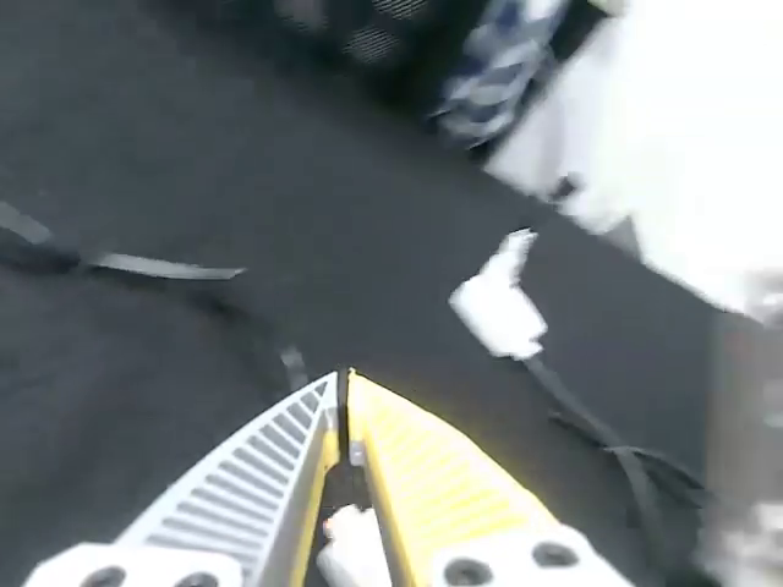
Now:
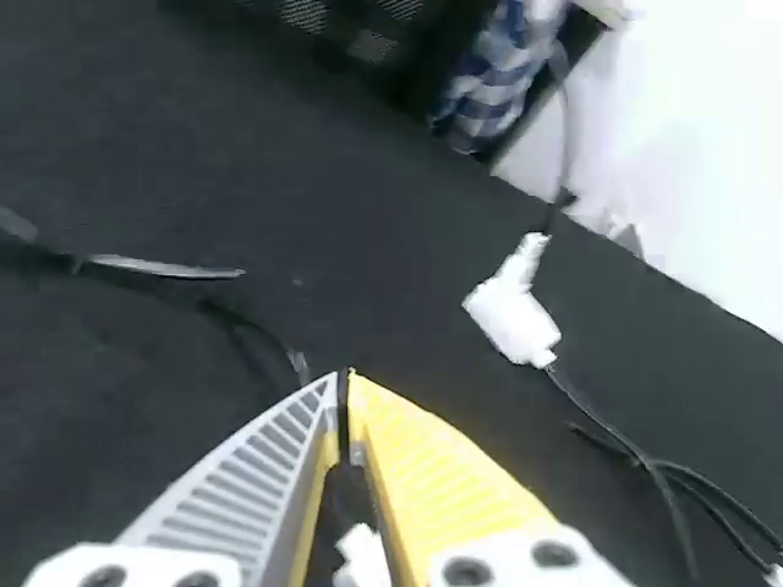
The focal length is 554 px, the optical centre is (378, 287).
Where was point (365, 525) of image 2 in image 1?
[353, 506]
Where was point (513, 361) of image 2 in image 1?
[492, 354]
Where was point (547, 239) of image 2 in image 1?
[535, 235]
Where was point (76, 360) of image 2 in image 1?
[87, 355]
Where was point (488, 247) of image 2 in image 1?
[476, 244]
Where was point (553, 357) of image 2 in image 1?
[539, 349]
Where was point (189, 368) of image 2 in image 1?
[190, 363]
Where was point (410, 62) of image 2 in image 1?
[404, 61]
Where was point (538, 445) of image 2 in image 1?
[518, 433]
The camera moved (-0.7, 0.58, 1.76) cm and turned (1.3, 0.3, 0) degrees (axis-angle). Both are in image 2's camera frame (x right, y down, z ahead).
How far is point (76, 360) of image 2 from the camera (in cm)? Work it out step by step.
Match in image 1: (87, 355)
Lens distortion: small
Corrected for the turn = (87, 355) rotated by (-1.3, -0.3, 0) degrees = (82, 368)
Disparity in y = 368 − 360 = 8 px, too small to triangulate
Estimated depth ≈ 20.5 cm
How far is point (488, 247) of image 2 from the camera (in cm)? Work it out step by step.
Match in image 1: (476, 244)
Lens distortion: small
Corrected for the turn = (476, 244) rotated by (-1.3, -0.3, 0) degrees = (473, 257)
Disparity in x = 473 − 488 = -15 px
Pixels from centre = 473 − 378 = 95 px
Depth = (focal length × move right − pixels from centre × move ahead) / disparity = (554 × (-0.7) − 95 × 1.76) / (-15) = (-387.8 − 167.2) / (-15) = -555 / (-15) = 37.0 cm
